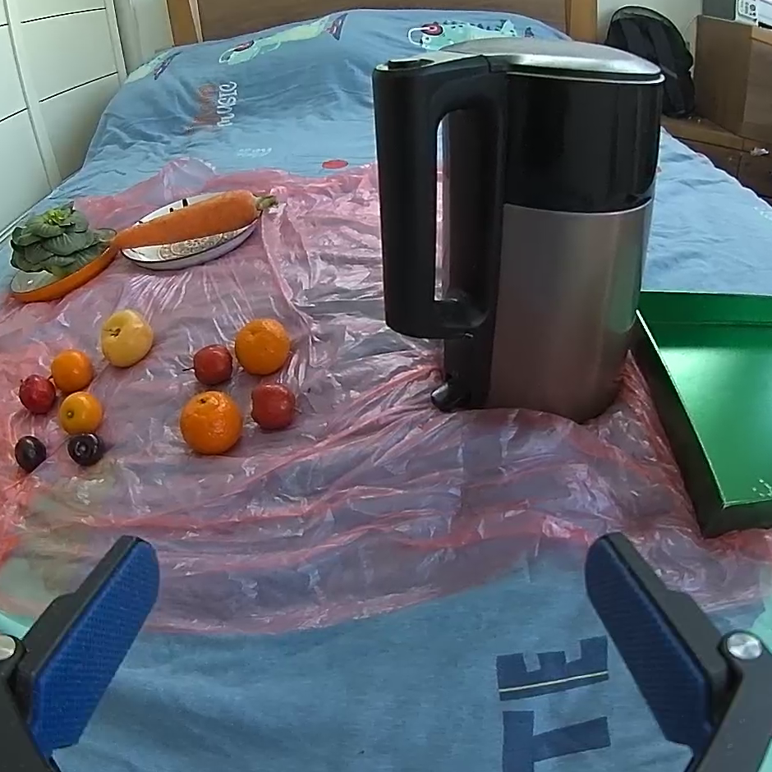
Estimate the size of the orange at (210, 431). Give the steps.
Physical span: about 4.4 cm
Endpoints: (210, 391), (210, 454)
Span in pixels = 454 - 391 = 63 px
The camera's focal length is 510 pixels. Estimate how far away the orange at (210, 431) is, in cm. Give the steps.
Depth = focal length * physical span / span in pixels = 510 * 4.4 / 63 = 35.6 cm
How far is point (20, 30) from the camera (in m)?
0.941
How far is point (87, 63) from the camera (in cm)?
133.1
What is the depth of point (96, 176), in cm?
92.6
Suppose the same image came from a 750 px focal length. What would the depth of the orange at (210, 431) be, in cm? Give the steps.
Depth = focal length * physical span / span in pixels = 750 * 4.4 / 63 = 52.4 cm
